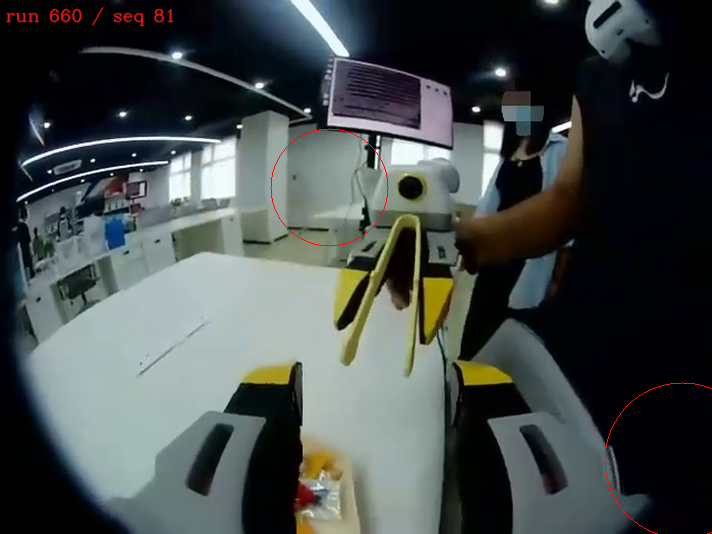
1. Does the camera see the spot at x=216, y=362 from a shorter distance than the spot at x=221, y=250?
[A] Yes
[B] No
A
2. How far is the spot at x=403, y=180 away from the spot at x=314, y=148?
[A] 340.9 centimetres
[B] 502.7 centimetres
B
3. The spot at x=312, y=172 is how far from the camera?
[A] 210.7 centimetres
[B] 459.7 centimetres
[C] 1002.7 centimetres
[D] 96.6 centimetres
B
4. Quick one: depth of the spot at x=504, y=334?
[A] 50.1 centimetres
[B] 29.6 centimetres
B
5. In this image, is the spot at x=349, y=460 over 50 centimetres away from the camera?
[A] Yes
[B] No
B
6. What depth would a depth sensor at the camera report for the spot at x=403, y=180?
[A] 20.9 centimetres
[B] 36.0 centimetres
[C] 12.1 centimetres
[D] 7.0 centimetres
A
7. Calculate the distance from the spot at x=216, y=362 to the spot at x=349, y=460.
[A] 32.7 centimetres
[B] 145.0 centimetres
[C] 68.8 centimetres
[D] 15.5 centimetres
A
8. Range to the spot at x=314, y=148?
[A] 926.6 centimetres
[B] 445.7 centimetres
B
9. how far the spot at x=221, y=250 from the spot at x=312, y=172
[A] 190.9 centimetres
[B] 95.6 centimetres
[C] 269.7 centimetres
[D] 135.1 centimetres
C
